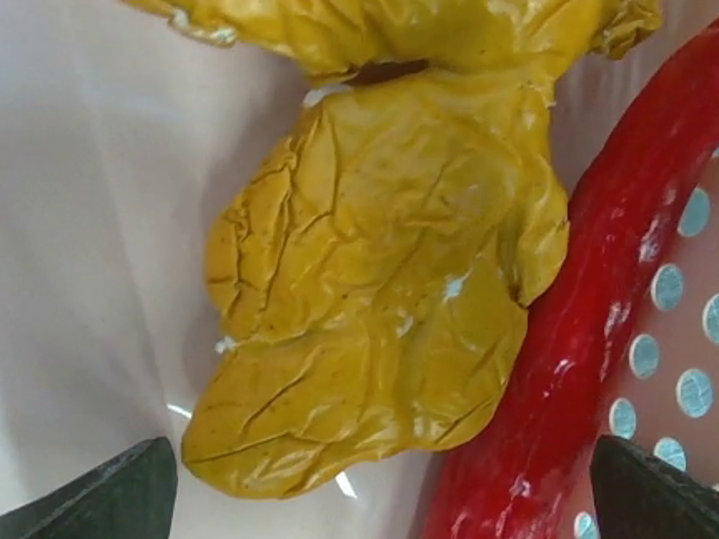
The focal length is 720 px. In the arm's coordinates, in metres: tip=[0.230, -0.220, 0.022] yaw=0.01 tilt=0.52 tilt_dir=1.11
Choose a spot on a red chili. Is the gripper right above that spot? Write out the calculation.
Red chili: pixel (511, 474)
Going straight down, the gripper lands at: (369, 424)
Offset right in the picture ≈ 0.026 m
Offset up in the picture ≈ -0.004 m
Picture right, in the arm's axes = (cos(yaw), sin(yaw)) = (cos(0.01), sin(0.01)) = (1.000, 0.010)
Picture up, in the arm's axes = (-sin(yaw), cos(yaw)) = (-0.010, 1.000)
Move = offset right × picture right + offset up × picture up = 0.026 × (1.000, 0.010) + (-0.004) × (-0.010, 1.000) = (0.026, -0.004) m
Target = tip + move = (0.230, -0.220) + (0.026, -0.004) = (0.256, -0.224) m
Distance to move = √(0.026² + (-0.004)²) = 0.026 m
Lined up (within 0.02 m)? 0.026 ≥ 0.02, so no
